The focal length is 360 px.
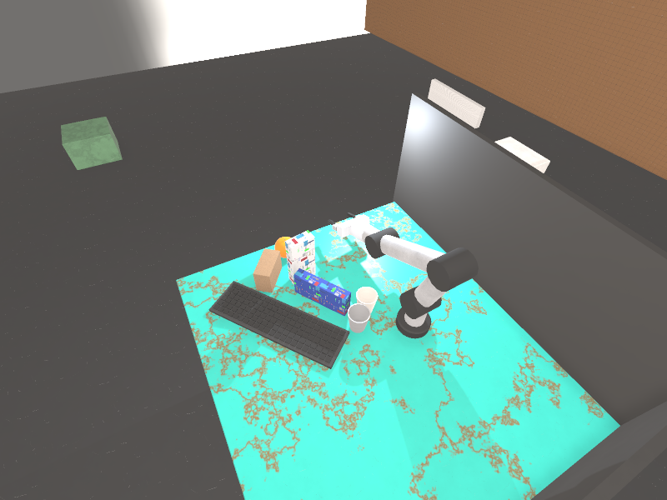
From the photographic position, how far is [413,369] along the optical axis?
1.04 meters

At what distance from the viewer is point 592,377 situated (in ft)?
3.18

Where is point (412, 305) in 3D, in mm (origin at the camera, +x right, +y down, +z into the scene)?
(220, 155, 1006)

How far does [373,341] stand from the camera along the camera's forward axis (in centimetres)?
109.6

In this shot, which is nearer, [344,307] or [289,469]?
[289,469]

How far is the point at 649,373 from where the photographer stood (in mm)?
830

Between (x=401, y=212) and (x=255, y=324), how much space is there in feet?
2.50

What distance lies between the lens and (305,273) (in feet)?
3.79

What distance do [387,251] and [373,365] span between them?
1.107ft

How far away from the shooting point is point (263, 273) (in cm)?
115.3

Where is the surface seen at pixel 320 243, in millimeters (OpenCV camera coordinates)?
(-49, -24, 1370)

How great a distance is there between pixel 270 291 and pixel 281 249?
15.6cm

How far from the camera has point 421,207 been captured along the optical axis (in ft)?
4.56

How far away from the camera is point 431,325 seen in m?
1.14

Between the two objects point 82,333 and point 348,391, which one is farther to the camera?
point 82,333

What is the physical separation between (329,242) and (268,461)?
2.474 feet

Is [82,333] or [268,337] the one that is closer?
[268,337]
